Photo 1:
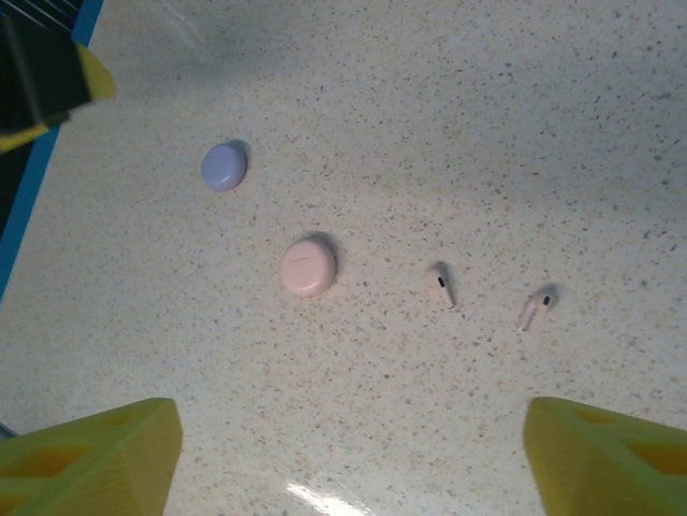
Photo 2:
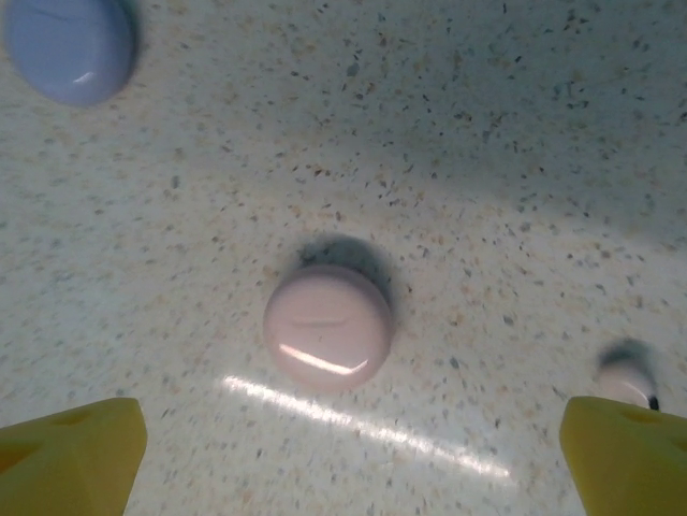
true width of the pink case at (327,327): 0.05 m
